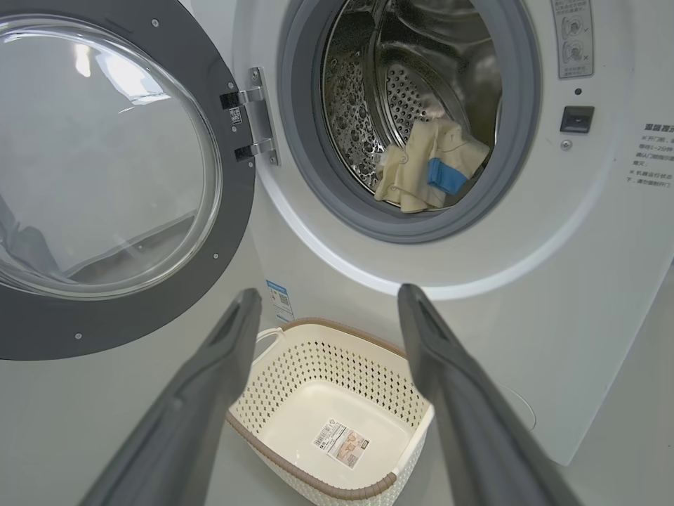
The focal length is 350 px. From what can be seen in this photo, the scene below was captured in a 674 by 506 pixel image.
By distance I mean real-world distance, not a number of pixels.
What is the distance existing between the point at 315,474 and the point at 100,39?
23.80 inches

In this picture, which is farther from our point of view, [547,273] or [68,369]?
[68,369]

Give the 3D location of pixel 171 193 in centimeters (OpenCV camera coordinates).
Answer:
(-21.5, -7.6, 43.8)

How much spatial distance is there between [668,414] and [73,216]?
2.855ft

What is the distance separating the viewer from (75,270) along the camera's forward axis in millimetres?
389

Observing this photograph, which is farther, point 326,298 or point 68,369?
point 68,369

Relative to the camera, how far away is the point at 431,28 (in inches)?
23.51

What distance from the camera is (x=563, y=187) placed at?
0.308 m

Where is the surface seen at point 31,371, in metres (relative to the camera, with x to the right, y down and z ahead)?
(-0.701, 0.271, 0.748)

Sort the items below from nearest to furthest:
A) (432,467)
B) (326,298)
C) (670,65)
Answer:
1. (670,65)
2. (432,467)
3. (326,298)

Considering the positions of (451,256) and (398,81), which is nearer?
(451,256)

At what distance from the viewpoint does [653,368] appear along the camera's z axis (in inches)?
23.41

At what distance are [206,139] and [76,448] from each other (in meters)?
0.581

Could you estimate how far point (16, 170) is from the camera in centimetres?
33.5

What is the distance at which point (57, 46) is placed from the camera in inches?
12.71

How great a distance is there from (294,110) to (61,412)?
722 millimetres

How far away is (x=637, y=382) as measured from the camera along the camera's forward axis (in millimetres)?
575

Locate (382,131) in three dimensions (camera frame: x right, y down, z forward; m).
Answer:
(0.088, -0.243, 0.697)

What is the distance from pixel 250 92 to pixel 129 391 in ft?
2.029

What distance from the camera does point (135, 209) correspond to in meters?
0.414

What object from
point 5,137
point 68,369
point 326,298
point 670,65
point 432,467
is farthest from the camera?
point 68,369

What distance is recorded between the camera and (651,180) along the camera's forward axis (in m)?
0.254

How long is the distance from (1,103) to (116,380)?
23.01 inches
